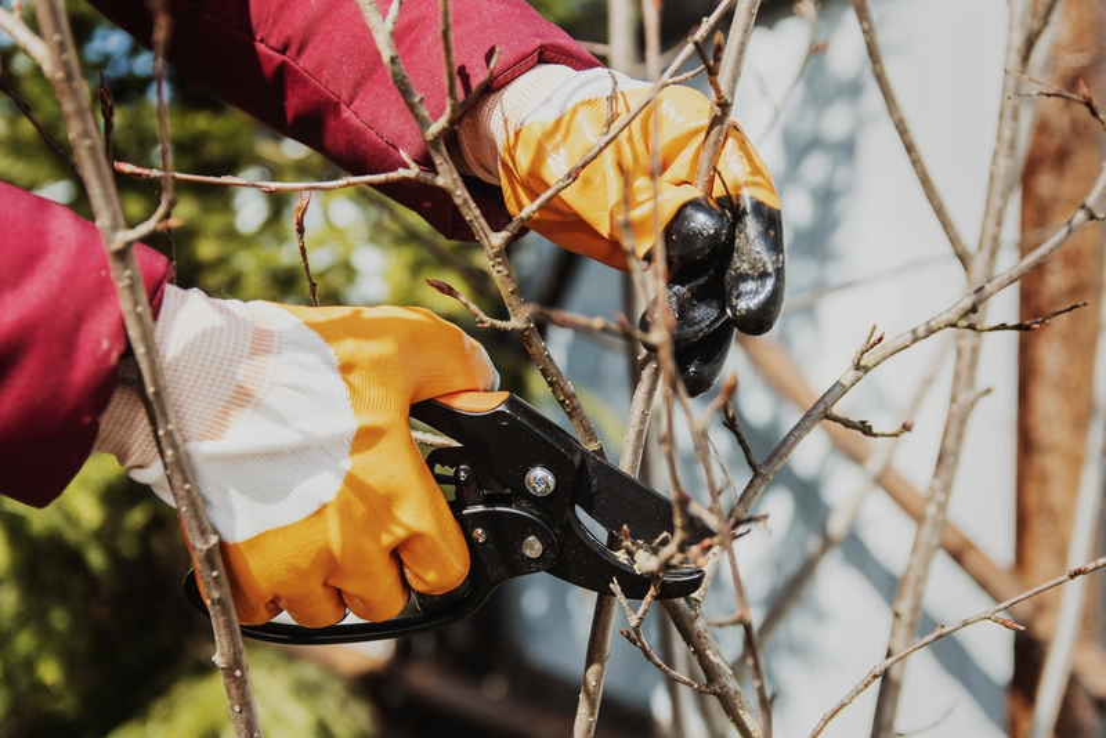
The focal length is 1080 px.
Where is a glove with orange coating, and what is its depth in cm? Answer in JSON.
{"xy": [310, 449], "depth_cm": 42.6}
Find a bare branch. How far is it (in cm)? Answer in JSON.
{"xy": [270, 184], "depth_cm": 39.6}
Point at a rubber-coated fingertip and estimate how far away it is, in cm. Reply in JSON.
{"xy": [755, 267], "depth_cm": 41.5}
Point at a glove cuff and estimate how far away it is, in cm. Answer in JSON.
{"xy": [195, 376], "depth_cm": 41.1}
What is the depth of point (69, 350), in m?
0.394
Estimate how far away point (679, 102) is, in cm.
46.1
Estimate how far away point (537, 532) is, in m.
0.455
